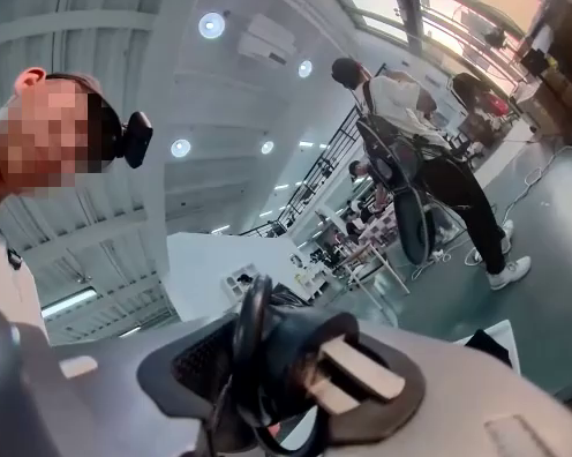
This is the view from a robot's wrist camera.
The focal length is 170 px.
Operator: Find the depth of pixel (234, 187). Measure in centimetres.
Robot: 697.3 cm
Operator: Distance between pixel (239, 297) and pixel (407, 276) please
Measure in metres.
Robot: 3.288 m
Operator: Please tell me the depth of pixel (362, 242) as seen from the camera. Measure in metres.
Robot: 1.909 m
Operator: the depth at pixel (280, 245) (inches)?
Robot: 224.9 in
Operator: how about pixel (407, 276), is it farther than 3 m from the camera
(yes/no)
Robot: No
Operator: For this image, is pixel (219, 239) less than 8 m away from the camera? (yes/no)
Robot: Yes
